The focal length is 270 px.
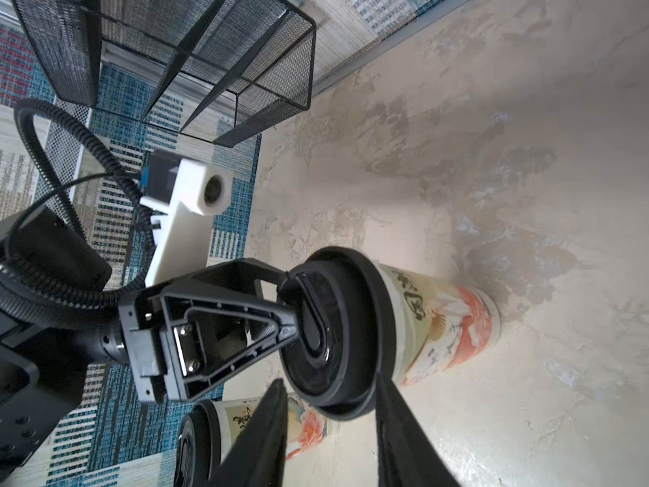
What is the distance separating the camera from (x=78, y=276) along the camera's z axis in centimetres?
20.3

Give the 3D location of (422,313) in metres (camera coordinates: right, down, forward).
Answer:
(0.059, 0.039, 0.162)

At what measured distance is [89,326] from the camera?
0.648 feet

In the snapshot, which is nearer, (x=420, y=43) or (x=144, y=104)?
(x=420, y=43)

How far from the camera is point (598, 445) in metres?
0.187

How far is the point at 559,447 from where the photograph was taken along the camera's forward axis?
0.203 m

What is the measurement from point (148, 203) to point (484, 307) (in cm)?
27.2

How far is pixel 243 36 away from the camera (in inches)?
19.37

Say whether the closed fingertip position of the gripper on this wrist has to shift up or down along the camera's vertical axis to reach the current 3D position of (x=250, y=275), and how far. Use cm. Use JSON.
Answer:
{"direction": "up", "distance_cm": 2.5}

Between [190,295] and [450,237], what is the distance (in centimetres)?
25.2

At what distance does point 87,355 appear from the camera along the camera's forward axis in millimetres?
212

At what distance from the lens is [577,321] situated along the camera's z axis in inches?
8.00

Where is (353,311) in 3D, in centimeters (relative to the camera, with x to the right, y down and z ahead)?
(1.5, 3.2, 14.0)

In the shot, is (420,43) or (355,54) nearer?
(420,43)

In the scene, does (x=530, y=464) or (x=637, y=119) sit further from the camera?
(x=530, y=464)

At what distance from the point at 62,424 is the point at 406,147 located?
0.847m

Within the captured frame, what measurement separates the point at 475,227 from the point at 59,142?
74.1cm

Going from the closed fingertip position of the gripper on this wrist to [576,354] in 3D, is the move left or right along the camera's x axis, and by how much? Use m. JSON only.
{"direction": "right", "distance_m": 0.187}

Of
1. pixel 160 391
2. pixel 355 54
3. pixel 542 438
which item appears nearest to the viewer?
pixel 160 391

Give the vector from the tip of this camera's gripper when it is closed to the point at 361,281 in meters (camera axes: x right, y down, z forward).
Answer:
(0.017, -0.031, 0.054)

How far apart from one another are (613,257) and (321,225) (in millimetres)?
358

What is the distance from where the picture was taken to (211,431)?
282 mm

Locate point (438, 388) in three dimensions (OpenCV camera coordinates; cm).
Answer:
(11.8, 13.9, 28.1)

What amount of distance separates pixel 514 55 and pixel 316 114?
34.8 cm

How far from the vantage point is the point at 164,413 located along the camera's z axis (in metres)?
0.709

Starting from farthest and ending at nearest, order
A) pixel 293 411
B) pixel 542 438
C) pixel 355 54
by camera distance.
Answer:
pixel 355 54, pixel 293 411, pixel 542 438

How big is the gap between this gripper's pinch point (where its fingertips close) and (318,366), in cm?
6.0
